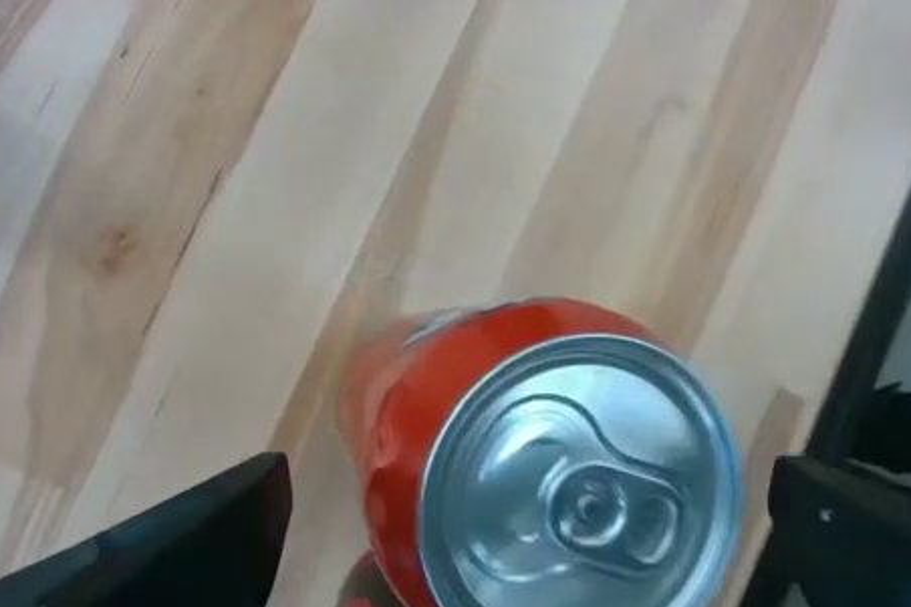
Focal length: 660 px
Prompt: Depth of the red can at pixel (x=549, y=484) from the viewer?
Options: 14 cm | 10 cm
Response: 10 cm

